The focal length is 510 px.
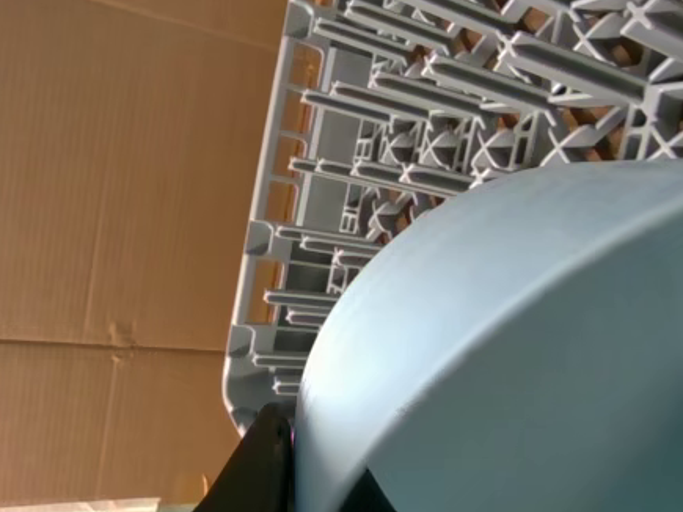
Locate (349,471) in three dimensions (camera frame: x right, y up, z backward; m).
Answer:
(0.001, -0.027, -0.065)

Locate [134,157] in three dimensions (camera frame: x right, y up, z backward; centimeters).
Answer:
(-23.3, 11.0, -55.2)

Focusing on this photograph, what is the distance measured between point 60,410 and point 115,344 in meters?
0.096

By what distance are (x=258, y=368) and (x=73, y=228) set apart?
26.9 centimetres

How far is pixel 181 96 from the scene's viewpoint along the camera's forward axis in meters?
0.565

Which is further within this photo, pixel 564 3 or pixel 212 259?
pixel 212 259

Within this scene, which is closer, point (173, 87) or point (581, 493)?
point (581, 493)

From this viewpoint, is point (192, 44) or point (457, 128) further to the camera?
point (192, 44)

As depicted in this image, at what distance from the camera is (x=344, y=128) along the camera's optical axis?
0.439m

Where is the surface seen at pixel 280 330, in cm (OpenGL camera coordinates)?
(-5.6, -6.7, -45.8)

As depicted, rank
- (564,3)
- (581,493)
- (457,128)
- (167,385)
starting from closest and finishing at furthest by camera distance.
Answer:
(581,493)
(564,3)
(457,128)
(167,385)

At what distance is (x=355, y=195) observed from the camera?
45.1 cm

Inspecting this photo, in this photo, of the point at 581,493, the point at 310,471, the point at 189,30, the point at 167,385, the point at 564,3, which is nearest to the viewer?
the point at 310,471

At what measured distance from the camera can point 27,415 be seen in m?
0.546

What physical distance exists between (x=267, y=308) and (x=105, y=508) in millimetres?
369

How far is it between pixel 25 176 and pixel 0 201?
3.6cm

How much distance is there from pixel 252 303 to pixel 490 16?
0.953 feet

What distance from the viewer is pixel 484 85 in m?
0.263

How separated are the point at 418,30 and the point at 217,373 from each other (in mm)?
466

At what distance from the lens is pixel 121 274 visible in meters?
0.567

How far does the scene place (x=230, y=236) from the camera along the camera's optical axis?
0.617m

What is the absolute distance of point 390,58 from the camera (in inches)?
16.40

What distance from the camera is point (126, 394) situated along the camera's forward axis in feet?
1.943
